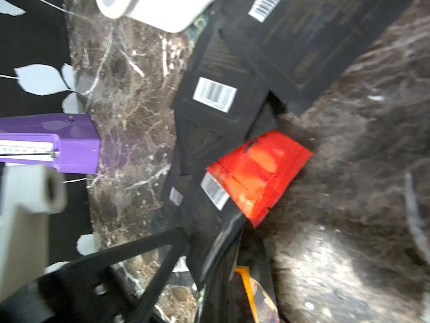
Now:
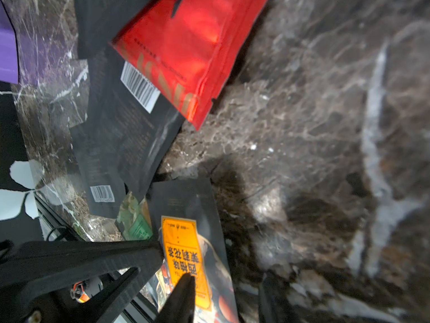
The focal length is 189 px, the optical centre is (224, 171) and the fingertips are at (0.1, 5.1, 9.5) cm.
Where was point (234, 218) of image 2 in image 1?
[312, 284]
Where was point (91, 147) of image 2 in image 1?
[169, 225]
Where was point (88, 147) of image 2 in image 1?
[165, 226]
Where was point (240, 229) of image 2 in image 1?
[319, 293]
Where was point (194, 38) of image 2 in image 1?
[258, 167]
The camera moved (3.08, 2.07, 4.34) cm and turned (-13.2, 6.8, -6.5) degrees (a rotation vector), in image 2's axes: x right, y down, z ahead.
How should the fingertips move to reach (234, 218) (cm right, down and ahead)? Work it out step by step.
Match in image 1: (312, 284)
Lens distortion: small
With the camera's turn undone = (312, 284) rotated by (13.2, -6.8, 6.5) degrees = (270, 235)
Parallax in x = 270 − 234 = 36 px
Pixels from centre = 270 − 224 = 46 px
Depth = (focal length × move right − pixels from centre × move ahead) / parallax = (189 × 3.08 − 46 × 4.34) / 36 = (582.12 − 199.64) / 36 = 382.48 / 36 = 10.6 cm
Right of the camera = (x − centre x) × depth / focal length = (234 − 224) × 10.6 / 189 = 0.6 cm
Down from the camera = (y − centre y) × depth / focal length = (218 − 171) × 10.6 / 189 = 2.6 cm
From the fingertips = (right, down, depth) − fingertips = (0.6, 2.6, 10.6) − (0.1, 5.1, 9.5) = (0.5, -2.5, 1.1) cm
Would closing now pinch that exact spot? no
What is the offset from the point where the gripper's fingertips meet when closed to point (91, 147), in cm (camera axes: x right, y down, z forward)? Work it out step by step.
Match in image 1: (169, 225)
Lens distortion: small
With the camera's turn undone = (169, 225) rotated by (13.2, -6.8, 6.5) degrees = (143, 174)
Parallax in x = 143 − 91 = 52 px
Pixels from centre = 143 − 224 = -81 px
Depth = (focal length × move right − pixels from centre × move ahead) / parallax = (189 × 3.08 − (-81) × 4.34) / 52 = (582.12 − (-351.54)) / 52 = 933.66 / 52 = 18.0 cm
Right of the camera = (x − centre x) × depth / focal length = (91 − 224) × 18.0 / 189 = -12.7 cm
Down from the camera = (y − centre y) × depth / focal length = (147 − 171) × 18.0 / 189 = -2.3 cm
From the fingertips = (right, down, depth) − fingertips = (-12.7, -2.3, 18.0) − (0.1, 5.1, 9.5) = (-12.8, -7.4, 8.5) cm
Would closing now pinch that exact spot? no
